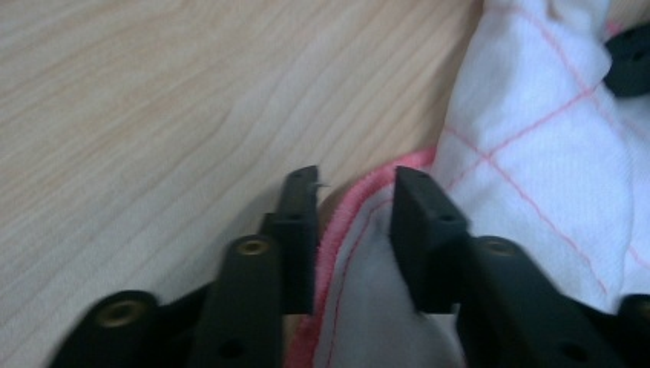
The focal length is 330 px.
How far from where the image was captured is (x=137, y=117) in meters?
0.118

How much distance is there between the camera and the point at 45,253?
0.334 ft

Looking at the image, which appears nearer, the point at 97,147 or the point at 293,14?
the point at 97,147

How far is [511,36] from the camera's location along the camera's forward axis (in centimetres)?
12.7

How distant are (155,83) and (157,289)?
73 mm

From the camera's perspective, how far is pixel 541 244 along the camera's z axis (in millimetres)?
103

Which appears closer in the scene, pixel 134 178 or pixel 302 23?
pixel 134 178

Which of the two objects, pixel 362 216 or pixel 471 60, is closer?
pixel 362 216

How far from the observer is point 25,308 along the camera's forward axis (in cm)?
9.7

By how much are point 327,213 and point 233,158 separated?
0.137 ft

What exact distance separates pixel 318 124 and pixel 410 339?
77mm

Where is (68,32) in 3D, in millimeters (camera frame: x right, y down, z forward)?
(-97, -57, 125)

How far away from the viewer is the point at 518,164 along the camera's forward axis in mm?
111

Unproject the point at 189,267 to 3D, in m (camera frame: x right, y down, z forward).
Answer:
(-0.042, 0.027, 0.105)

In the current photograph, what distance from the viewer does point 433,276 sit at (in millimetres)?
75

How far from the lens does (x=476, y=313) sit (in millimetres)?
65

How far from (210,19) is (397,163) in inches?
3.72

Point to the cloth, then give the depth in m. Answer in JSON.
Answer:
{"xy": [537, 154], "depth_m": 0.114}
